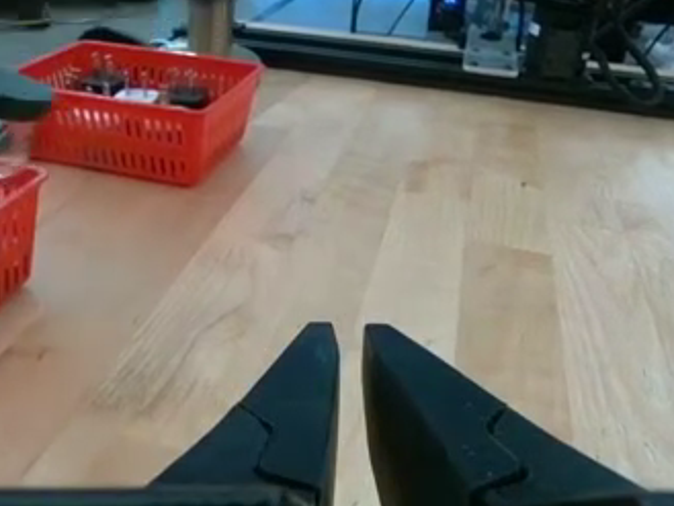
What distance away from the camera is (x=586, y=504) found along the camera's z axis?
44mm

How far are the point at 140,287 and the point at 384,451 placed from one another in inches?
10.00

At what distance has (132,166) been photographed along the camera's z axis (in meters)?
0.417

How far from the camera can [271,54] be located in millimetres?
656

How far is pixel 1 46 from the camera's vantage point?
323.5 cm

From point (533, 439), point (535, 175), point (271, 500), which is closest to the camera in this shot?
point (271, 500)

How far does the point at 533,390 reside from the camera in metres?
0.288

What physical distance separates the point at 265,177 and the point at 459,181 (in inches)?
5.23

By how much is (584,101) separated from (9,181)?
508mm

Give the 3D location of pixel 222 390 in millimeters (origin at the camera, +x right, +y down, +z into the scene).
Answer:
(-47, 56, 271)

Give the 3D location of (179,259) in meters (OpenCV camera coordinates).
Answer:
(-0.085, 0.003, 0.350)

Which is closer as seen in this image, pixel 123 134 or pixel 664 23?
pixel 123 134

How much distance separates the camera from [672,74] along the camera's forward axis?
0.648 metres

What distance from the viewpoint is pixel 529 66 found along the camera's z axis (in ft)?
2.080

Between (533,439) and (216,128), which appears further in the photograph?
(216,128)

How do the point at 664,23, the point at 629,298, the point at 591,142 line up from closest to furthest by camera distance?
the point at 629,298 < the point at 591,142 < the point at 664,23

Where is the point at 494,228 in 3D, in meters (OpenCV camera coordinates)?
(0.094, -0.015, 0.407)

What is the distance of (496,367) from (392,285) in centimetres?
7.1

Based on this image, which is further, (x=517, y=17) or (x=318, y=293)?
(x=517, y=17)

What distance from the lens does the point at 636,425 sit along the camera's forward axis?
0.907ft

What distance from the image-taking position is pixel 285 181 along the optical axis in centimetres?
43.9

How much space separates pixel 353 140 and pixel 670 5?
0.628 metres

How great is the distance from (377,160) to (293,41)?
0.267m
